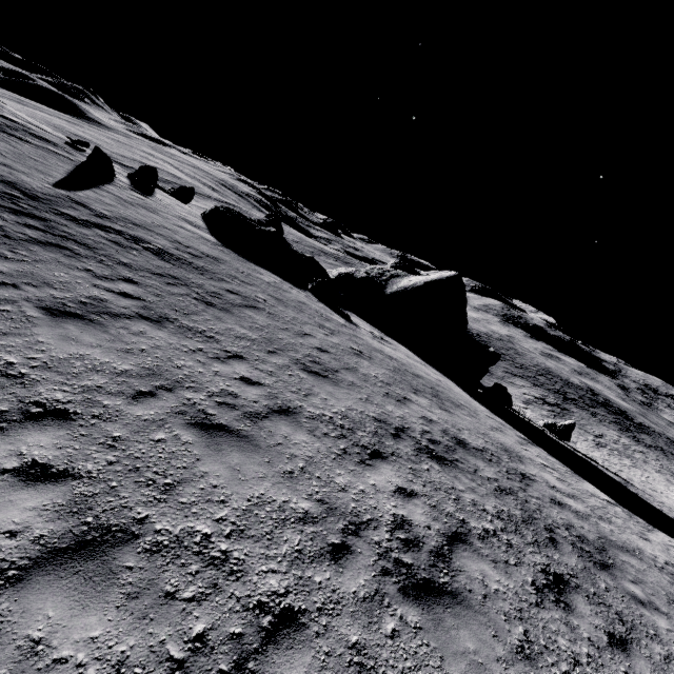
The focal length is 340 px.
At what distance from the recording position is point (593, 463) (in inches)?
709

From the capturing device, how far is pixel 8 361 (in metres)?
5.21

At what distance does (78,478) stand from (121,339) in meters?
3.58

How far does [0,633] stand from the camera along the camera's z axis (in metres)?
2.75

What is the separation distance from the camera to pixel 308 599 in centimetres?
405

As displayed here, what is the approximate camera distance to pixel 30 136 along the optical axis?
19406mm

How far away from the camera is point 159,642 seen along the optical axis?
3.12 m

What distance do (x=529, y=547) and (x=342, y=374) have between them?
6132 millimetres

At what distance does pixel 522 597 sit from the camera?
566 centimetres

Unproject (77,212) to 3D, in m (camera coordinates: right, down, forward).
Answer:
(-9.68, -4.65, 12.57)

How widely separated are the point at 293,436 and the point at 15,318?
5.53 meters

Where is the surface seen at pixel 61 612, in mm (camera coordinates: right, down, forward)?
(-2463, 2463, 3014)

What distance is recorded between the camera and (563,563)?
23.2 ft

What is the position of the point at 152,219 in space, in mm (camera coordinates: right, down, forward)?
(-8972, -5700, 16359)

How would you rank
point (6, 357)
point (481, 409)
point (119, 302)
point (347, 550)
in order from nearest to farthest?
point (347, 550), point (6, 357), point (119, 302), point (481, 409)

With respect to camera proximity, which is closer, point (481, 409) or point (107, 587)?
point (107, 587)

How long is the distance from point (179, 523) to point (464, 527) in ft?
17.4

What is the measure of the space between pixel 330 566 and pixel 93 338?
597cm

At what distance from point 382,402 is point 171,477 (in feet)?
21.4

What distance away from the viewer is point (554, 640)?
16.9 ft

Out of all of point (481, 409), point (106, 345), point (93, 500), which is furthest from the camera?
point (481, 409)

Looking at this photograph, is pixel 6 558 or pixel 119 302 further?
pixel 119 302

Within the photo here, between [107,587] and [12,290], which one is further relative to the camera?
[12,290]
